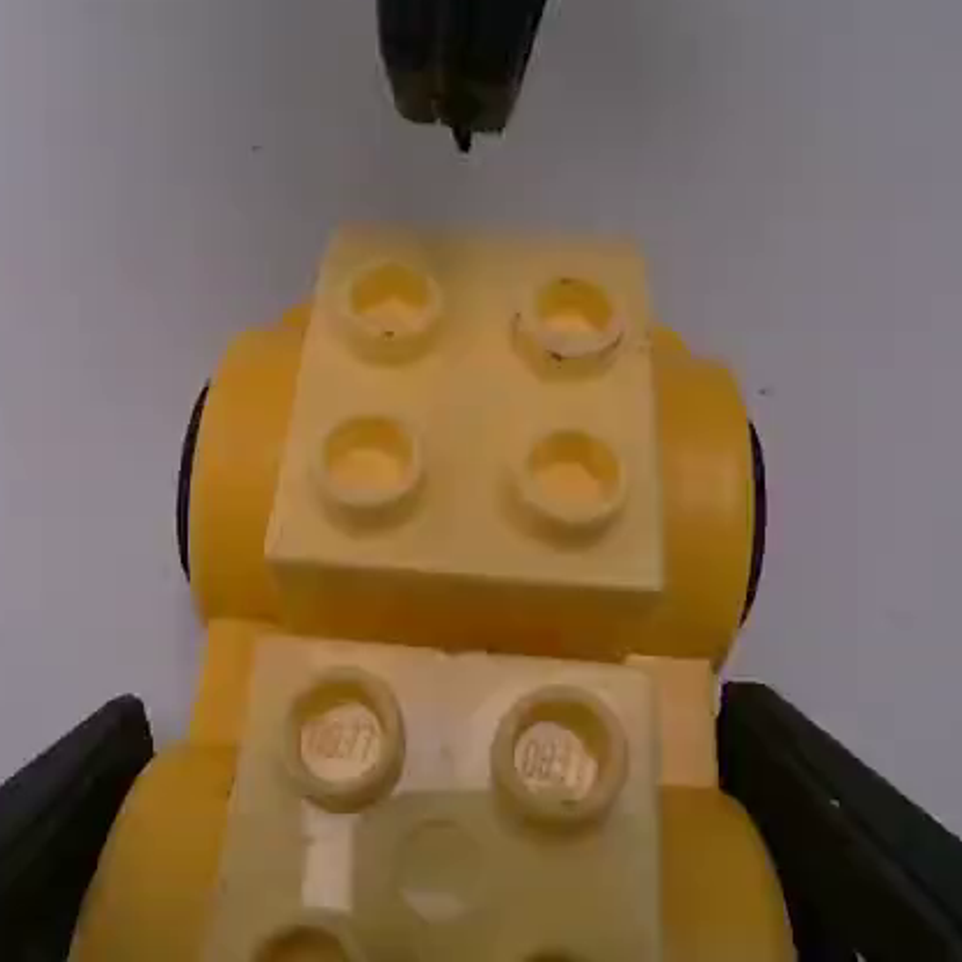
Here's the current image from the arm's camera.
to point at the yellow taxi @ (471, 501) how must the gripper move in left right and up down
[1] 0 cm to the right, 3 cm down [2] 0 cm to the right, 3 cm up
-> [2] 0 cm to the right, 3 cm up
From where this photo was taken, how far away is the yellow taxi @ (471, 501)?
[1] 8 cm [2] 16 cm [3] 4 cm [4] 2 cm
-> [1] 8 cm
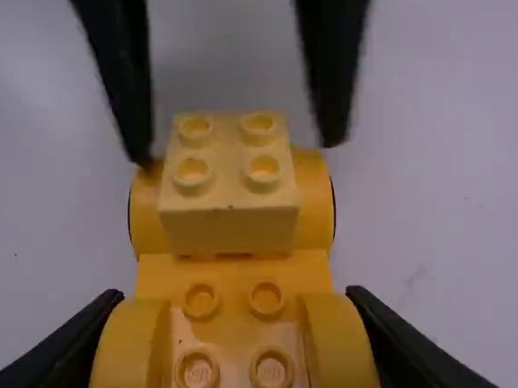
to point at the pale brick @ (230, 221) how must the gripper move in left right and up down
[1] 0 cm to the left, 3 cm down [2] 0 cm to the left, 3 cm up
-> [2] 0 cm to the left, 3 cm up
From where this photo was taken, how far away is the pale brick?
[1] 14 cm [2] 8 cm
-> [2] 8 cm
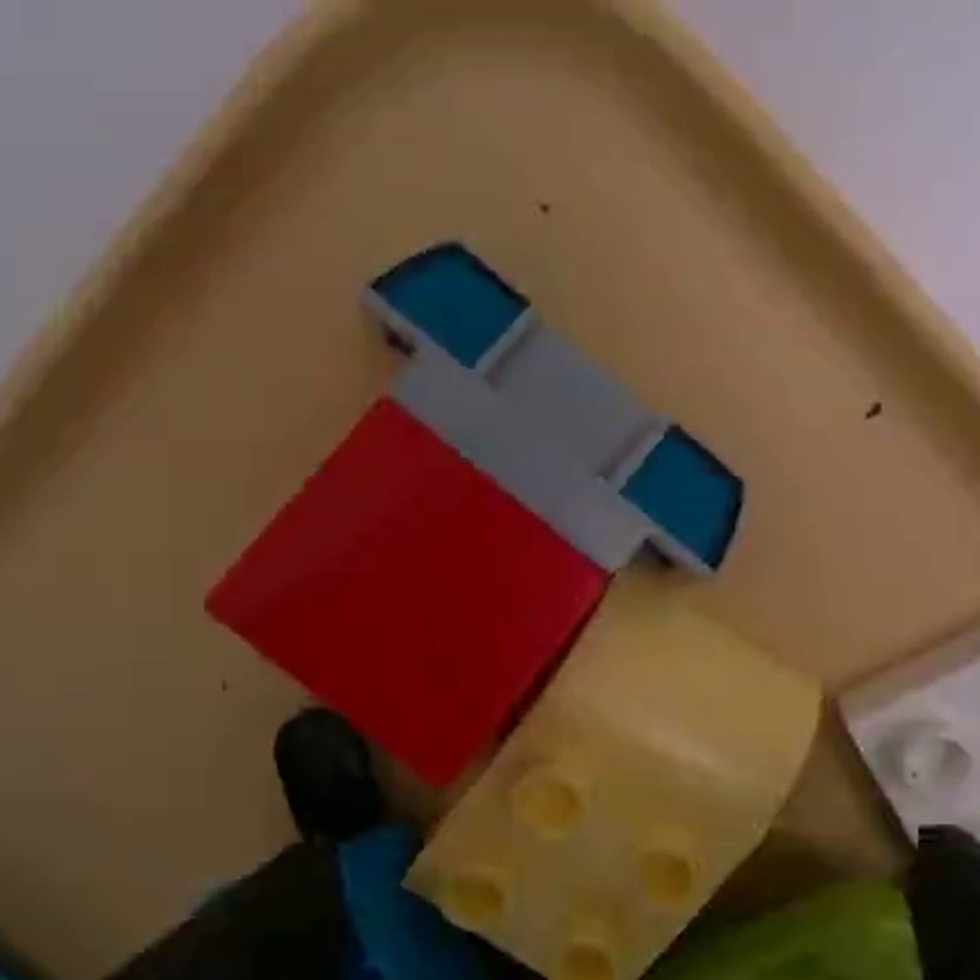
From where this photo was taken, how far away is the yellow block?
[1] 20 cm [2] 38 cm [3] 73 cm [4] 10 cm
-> [4] 10 cm
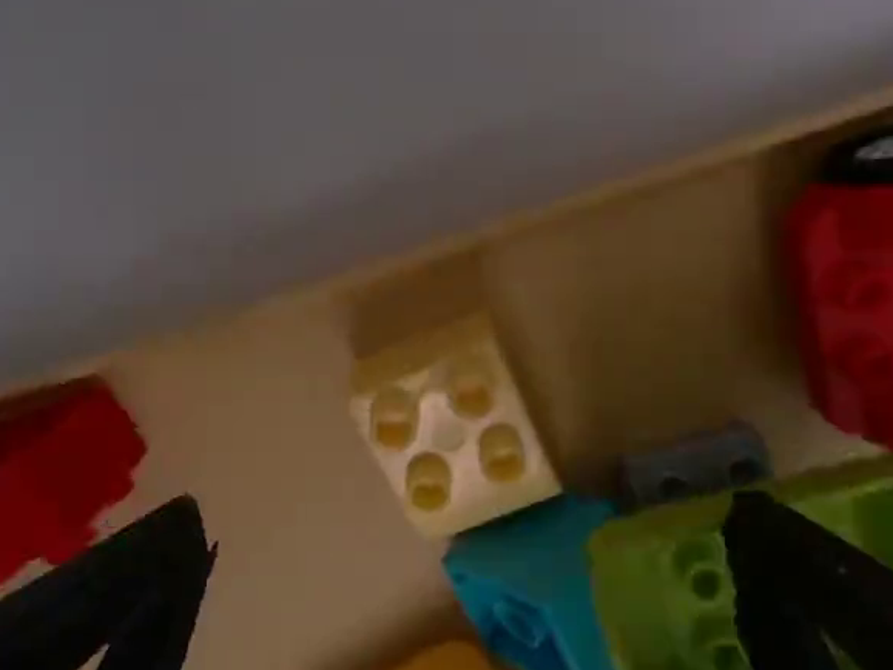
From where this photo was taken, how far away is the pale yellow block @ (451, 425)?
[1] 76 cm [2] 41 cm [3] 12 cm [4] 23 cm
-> [3] 12 cm
